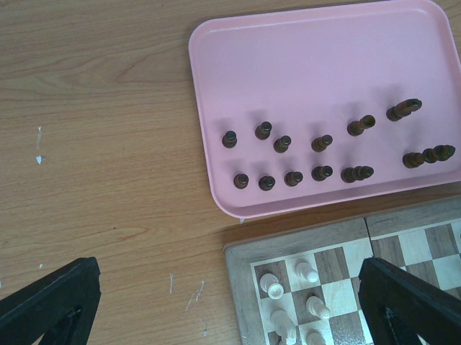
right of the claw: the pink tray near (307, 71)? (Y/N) Y
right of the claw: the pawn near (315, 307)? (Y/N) Y
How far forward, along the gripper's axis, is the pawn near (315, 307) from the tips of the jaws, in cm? 10.5
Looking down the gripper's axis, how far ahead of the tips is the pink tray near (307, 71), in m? 0.268
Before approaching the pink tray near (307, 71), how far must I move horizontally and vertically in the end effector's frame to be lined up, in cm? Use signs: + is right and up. 8.9, 4.3
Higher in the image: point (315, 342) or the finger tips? the finger tips
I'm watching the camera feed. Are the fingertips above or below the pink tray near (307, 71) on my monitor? below
